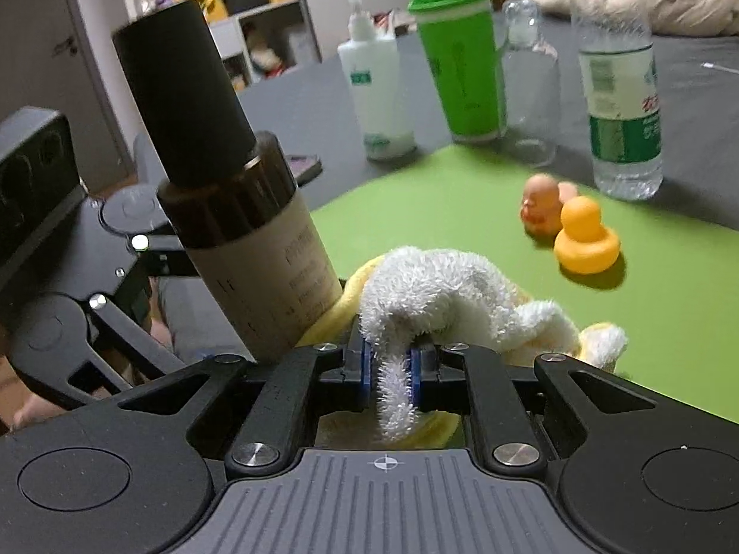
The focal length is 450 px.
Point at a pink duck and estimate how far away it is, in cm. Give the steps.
Location: (541, 203)
Edges: (528, 234), (556, 179)
Span in the image = √((556 − 528)² + (234 − 179)²) = 62 px
True span ≈ 4.5 cm
Distance from the camera = focal length × true span ÷ span in the image = 450 × 4.5 ÷ 62 = 32.7 cm
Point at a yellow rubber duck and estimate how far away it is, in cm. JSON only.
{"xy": [586, 238], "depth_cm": 26.4}
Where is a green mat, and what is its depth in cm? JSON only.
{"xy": [684, 343], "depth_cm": 19.6}
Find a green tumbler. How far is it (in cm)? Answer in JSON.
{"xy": [464, 63], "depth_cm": 43.4}
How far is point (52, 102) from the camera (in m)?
2.08
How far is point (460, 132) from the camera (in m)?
0.49
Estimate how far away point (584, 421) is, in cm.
6.1
